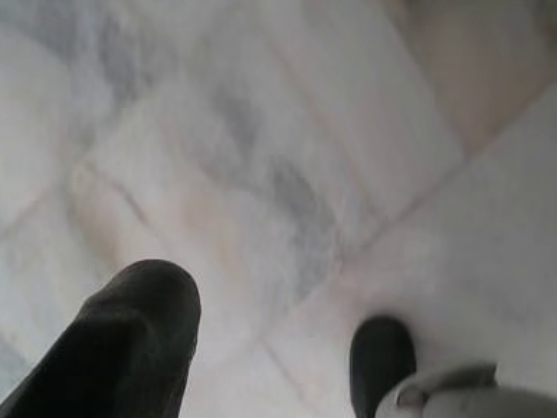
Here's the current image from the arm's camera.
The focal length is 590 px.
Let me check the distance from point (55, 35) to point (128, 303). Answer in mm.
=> approx 639 millimeters
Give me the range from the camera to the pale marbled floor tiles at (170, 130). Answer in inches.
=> The pale marbled floor tiles at (170, 130) sits about 25.2 inches away.
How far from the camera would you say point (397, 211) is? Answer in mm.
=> Maybe 605 millimeters.
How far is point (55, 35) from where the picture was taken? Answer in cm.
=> Depth: 66.0 centimeters.
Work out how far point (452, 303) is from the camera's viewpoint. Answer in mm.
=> That's 593 millimeters.
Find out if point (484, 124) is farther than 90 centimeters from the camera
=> Nope
